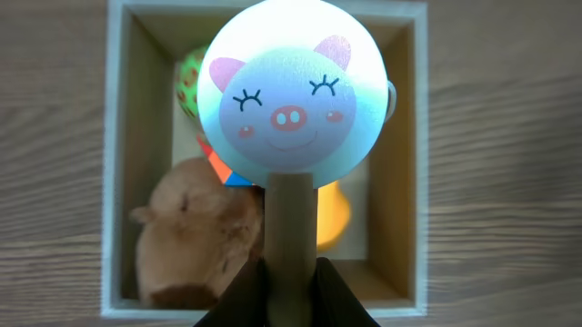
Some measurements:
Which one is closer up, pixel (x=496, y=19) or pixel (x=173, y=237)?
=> Pixel (x=173, y=237).
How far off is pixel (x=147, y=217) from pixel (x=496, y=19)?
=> 35.7 cm.
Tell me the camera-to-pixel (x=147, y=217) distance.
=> 16.9 cm.
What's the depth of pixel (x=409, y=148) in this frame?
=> 19.1 cm.
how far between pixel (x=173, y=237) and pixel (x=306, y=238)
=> 11.0 cm.
